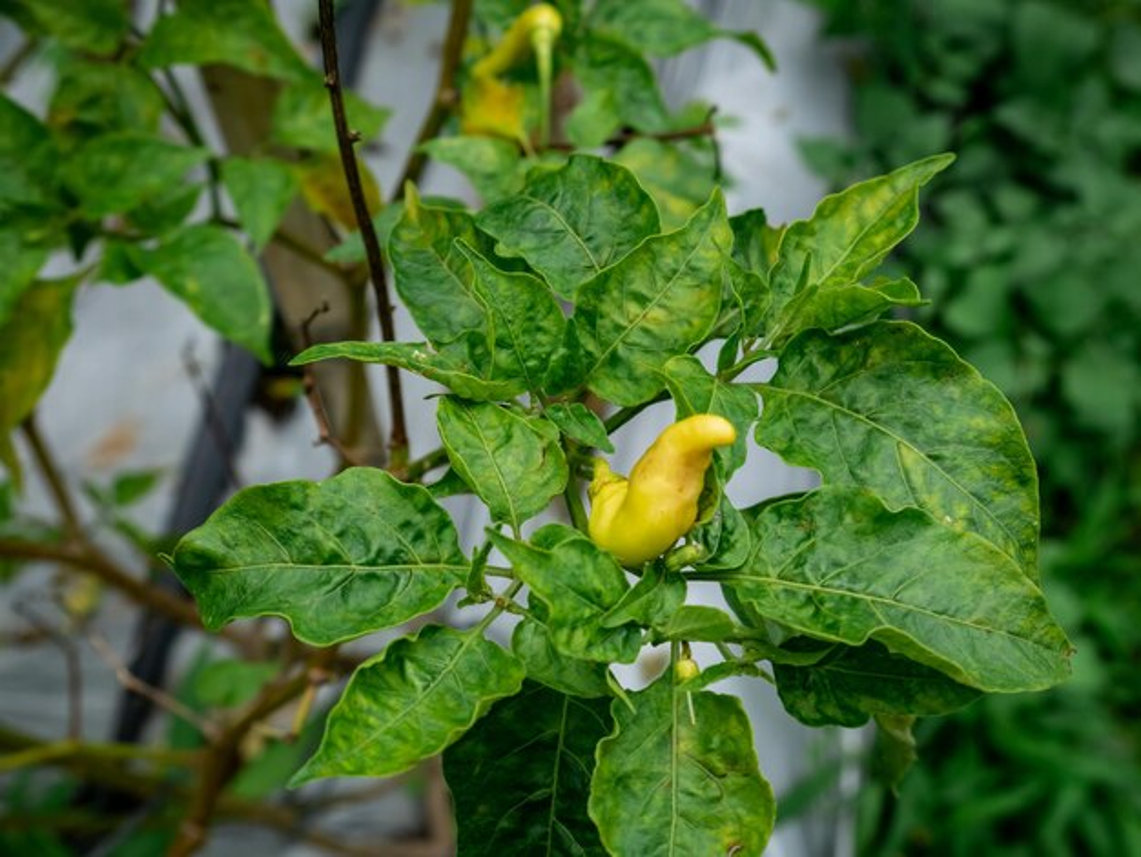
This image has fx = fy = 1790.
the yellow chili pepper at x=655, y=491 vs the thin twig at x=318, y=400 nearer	yellow chili pepper
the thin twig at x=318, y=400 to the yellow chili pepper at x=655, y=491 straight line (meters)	0.15
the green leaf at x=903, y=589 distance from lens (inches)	15
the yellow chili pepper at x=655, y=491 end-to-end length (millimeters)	38
